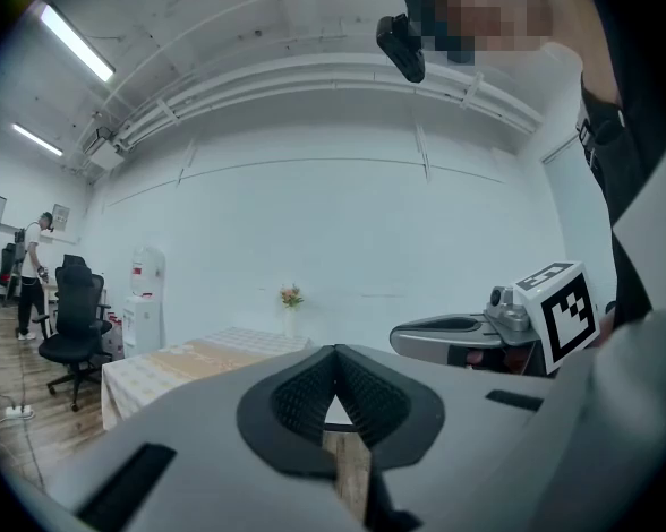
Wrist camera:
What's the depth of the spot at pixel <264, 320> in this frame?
1.16 m
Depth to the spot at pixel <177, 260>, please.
1.28 m
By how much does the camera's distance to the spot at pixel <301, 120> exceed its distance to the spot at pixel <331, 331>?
0.28 m
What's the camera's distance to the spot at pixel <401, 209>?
1.21 m
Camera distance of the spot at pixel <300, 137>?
1.37 m
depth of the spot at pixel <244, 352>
0.74 m
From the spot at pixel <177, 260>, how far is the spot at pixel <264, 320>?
1.08 m
